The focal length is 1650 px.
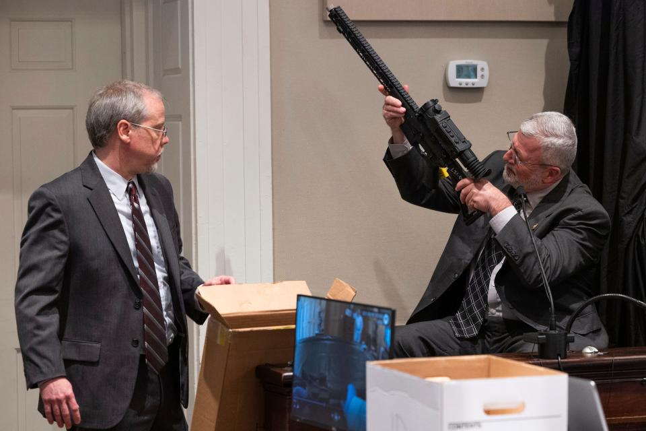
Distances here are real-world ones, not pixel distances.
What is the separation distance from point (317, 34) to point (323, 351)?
3088 mm

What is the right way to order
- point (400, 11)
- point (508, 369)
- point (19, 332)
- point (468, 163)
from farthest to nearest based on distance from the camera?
point (400, 11)
point (468, 163)
point (19, 332)
point (508, 369)

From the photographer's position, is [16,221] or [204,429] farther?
[16,221]

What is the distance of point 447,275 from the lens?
224 inches

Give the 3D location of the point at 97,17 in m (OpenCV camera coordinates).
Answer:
(-0.95, -0.83, 6.99)

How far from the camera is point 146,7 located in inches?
273

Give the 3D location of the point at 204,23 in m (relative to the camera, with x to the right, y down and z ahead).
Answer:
(-0.44, -0.72, 6.18)

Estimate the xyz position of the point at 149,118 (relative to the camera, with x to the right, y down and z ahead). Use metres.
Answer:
(-0.49, -0.28, 4.71)

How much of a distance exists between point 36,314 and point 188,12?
7.38ft

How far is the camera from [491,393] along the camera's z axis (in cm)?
270

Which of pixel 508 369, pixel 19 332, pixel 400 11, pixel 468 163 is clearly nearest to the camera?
pixel 508 369

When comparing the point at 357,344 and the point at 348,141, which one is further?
the point at 348,141

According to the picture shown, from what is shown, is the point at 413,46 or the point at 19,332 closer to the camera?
the point at 19,332

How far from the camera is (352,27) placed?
18.0 ft

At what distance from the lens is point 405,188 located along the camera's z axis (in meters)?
5.87

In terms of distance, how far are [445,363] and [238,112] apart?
320cm

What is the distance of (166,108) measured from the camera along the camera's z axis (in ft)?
21.8

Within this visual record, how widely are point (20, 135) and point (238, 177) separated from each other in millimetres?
1124

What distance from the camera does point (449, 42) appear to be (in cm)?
662

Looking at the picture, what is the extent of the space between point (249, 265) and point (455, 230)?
93 centimetres

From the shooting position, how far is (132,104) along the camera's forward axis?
4.67 m

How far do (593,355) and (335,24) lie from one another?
1.83 metres

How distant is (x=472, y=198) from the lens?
529cm
